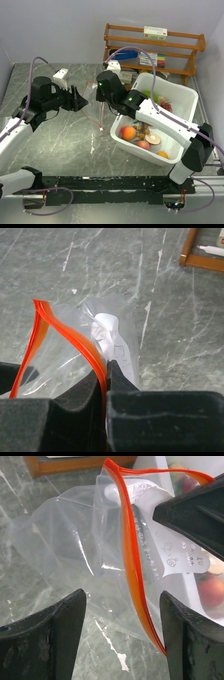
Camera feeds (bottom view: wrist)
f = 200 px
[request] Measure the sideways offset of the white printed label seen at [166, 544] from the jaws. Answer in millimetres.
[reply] It comes to 38 mm to the right.
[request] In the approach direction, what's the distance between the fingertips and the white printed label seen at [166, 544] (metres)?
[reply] Something like 0.053 m.
